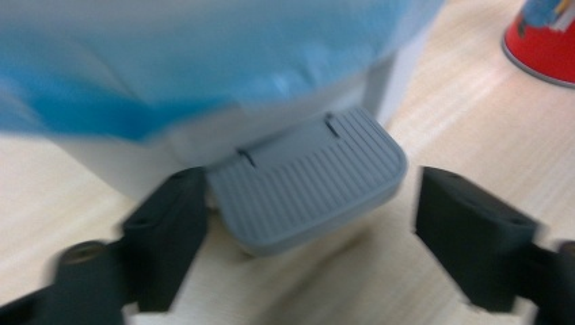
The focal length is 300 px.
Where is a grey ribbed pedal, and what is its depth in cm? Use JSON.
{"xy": [308, 179], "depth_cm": 10.9}
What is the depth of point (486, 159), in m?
0.14
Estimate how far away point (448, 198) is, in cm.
7.8
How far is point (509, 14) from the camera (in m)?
0.21
